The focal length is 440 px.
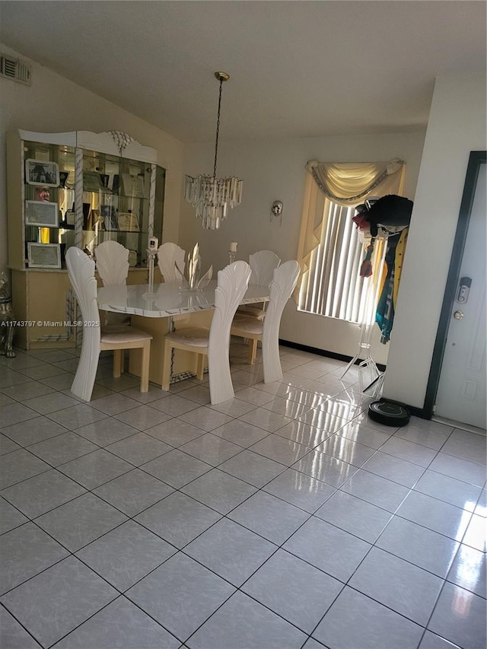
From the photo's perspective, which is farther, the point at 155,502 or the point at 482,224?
the point at 482,224

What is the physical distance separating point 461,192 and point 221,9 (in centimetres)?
204

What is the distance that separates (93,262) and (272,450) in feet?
5.70

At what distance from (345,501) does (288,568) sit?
62cm

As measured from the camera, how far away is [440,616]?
171 cm

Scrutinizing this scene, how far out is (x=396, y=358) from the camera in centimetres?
364

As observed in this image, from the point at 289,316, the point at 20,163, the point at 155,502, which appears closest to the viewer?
the point at 155,502

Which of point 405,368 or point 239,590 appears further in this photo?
point 405,368

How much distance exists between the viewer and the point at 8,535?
1.89 metres

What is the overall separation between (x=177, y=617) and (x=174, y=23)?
3421mm

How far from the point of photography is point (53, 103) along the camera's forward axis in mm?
4414

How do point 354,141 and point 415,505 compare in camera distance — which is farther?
point 354,141

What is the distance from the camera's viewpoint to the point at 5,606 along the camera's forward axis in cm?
156

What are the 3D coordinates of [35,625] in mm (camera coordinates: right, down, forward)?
(-701, 1015, 1490)

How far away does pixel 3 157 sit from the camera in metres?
4.19

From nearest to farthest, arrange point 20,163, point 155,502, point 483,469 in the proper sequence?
point 155,502 → point 483,469 → point 20,163

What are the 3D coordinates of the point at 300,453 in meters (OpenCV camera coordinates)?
(0.37, 0.83, 2.84)

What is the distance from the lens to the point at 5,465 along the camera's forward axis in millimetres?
2387

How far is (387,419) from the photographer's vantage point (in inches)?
132

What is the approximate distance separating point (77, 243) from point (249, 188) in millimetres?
2182

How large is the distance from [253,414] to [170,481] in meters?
1.12

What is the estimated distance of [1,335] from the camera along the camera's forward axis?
13.7ft

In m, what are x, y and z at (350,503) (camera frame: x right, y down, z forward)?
(0.57, 0.95, 2.36)
